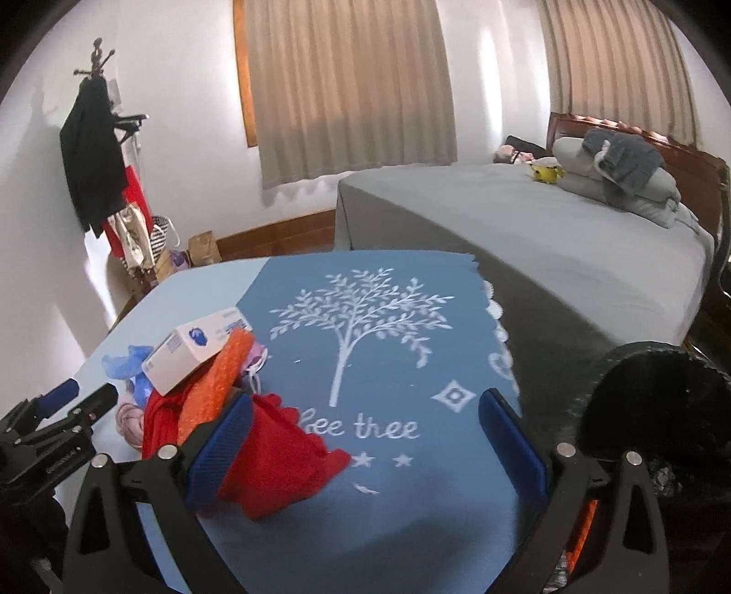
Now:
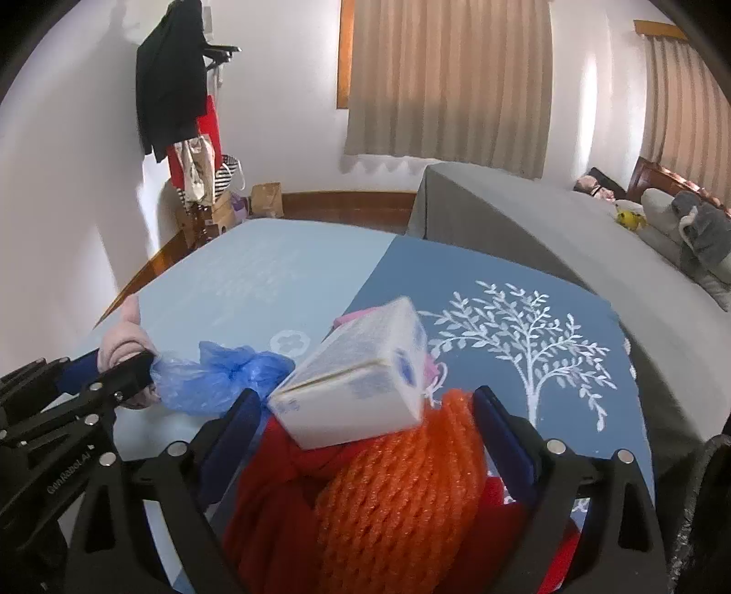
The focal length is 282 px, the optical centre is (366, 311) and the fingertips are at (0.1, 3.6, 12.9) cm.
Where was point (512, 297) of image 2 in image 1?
[354, 279]
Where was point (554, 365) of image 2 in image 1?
[377, 323]
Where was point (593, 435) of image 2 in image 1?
[411, 371]
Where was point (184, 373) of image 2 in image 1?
[118, 361]
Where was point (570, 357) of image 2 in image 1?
[400, 313]
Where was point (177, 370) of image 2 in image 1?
[115, 360]
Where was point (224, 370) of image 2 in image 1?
[140, 357]
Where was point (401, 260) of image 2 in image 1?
[271, 277]
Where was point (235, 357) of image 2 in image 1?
[146, 350]
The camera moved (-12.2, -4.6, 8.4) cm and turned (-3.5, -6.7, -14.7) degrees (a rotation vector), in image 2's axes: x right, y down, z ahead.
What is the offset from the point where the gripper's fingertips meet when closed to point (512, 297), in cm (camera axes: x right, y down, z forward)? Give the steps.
Same point in image 1: (354, 279)
Lens distortion: too large to triangulate
Estimated depth ≈ 28.3 cm
Right of the camera ≈ 16.2 cm
Down from the camera ≈ -1.6 cm
From the fingertips = (right, down, depth) - fingertips = (16.2, -1.6, 28.3) - (0.1, 3.6, 12.9) = (16.1, -5.2, 15.4) cm
Between the fingers? no
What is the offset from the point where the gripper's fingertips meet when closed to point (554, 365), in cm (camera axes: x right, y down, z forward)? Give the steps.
Same point in image 1: (377, 323)
Lens distortion: too large to triangulate
Estimated depth ≈ 20.5 cm
Right of the camera ≈ 16.6 cm
Down from the camera ≈ 4.8 cm
From the fingertips = (right, down, depth) - fingertips = (16.6, 4.8, 20.5) - (0.1, 3.6, 12.9) = (16.5, 1.2, 7.6) cm
Between the fingers? no
